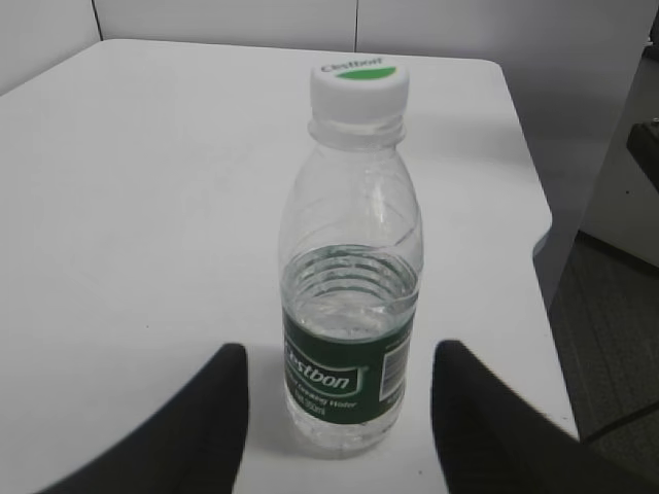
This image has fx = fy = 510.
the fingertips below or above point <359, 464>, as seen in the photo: above
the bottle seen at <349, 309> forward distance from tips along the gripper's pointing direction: 6.7 cm
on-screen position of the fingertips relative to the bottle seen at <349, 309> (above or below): below
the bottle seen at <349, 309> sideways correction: right by 0.4 cm
